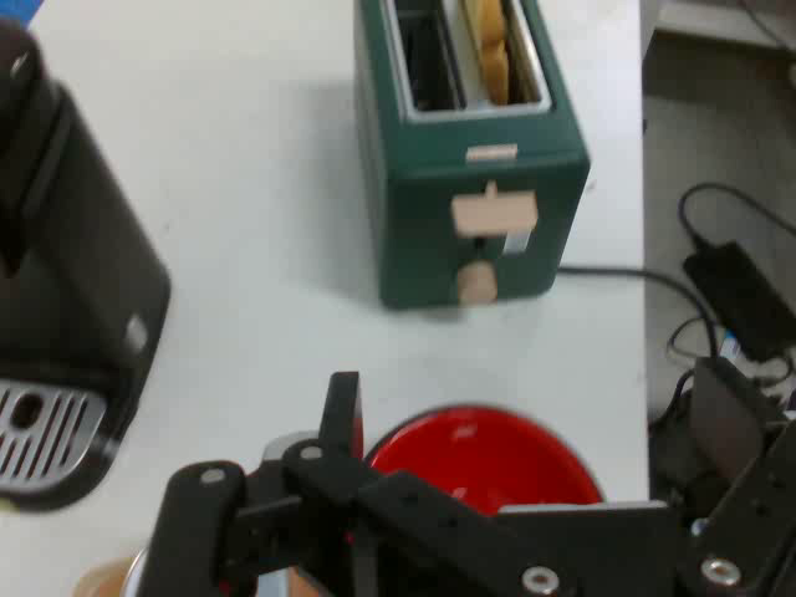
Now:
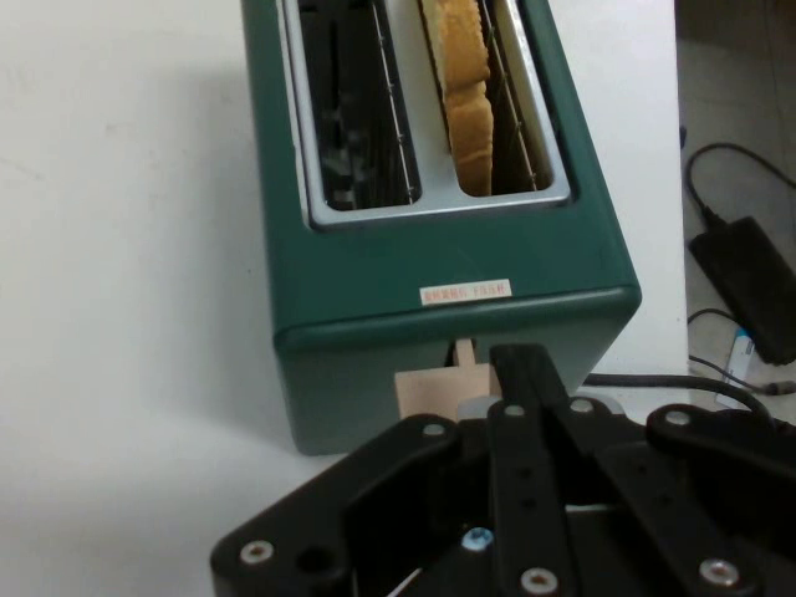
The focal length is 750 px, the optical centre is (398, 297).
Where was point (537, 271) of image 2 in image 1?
[532, 143]
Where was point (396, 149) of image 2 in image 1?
[451, 94]
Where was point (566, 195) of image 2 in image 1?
[549, 105]
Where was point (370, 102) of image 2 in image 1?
[431, 82]
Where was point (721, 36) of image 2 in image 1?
[710, 99]
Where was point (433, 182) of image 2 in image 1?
[474, 100]
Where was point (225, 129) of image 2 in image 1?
[328, 117]
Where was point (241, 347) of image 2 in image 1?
[342, 246]
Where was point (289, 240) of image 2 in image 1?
[394, 127]
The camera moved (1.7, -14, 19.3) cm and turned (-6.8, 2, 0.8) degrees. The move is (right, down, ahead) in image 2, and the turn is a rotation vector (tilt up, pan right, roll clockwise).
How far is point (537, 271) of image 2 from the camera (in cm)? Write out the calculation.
Same point in image 1: (532, 143)
Lens distortion: small
Corrected for the turn = (532, 143) rotated by (6.8, -2, -0.8) degrees = (506, 47)
Disparity in y = 47 - 271 = -224 px
Pixels from centre = 47 - 297 = -250 px
Depth = (focal length * move down - pixels from centre * move ahead) / disparity = (750 * (-14) - (-250) * 19.3) / (-224) = (-10500 - (-4825)) / (-224) = -5675 / (-224) = 25.3 cm
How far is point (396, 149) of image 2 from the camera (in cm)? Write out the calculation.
Same point in image 1: (451, 94)
Lens distortion: small
Corrected for the turn = (451, 94) rotated by (6.8, -2, -0.8) degrees = (423, -5)
Disparity in y = -5 - 149 = -154 px
Pixels from centre = -5 - 297 = -302 px
Depth = (focal length * move down - pixels from centre * move ahead) / disparity = (750 * (-14) - (-302) * 19.3) / (-154) = (-10500 - (-5828.6)) / (-154) = -4671.4 / (-154) = 30.3 cm
